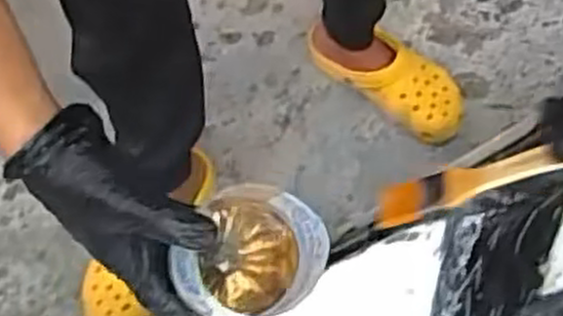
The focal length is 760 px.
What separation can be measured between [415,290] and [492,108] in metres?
0.483

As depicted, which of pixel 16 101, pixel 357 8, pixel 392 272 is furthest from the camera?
pixel 357 8

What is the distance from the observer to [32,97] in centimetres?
47.4

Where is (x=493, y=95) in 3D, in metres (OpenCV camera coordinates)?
(0.318, -0.094, 1.113)

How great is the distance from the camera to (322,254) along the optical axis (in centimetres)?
51.7

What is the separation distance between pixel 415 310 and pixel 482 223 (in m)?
0.121

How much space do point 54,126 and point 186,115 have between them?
0.429 meters

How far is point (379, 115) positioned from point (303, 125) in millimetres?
112

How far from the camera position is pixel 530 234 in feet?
2.252

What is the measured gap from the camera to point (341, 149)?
1106mm

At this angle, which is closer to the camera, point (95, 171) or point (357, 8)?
point (95, 171)

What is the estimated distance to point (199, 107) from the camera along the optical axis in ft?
3.034

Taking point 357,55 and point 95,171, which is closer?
point 95,171

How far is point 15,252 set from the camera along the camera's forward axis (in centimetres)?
109.2

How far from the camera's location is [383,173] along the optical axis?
1.086 metres

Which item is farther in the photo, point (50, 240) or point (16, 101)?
point (50, 240)

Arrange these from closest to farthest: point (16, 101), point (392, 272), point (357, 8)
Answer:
point (16, 101) < point (392, 272) < point (357, 8)

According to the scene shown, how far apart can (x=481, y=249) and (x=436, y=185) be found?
34.5 centimetres

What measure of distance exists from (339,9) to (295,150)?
0.731 feet

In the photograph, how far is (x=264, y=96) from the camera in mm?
1148

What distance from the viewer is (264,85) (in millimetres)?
1159

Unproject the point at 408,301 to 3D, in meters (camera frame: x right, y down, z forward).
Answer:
(0.117, 0.131, 0.701)

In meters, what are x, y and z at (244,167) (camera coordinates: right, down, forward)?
(-0.050, 0.012, 1.116)
